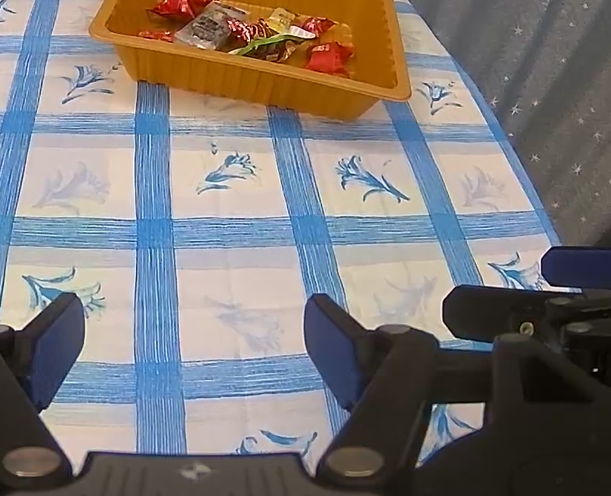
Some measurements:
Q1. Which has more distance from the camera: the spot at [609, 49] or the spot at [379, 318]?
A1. My answer is the spot at [609, 49].

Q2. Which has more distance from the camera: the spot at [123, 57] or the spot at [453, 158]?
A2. My answer is the spot at [453, 158].

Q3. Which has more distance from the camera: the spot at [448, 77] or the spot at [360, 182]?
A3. My answer is the spot at [448, 77].

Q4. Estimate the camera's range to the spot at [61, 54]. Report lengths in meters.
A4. 0.462 metres, roughly.

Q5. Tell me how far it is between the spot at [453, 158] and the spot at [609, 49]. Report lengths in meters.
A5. About 0.844 metres apart.

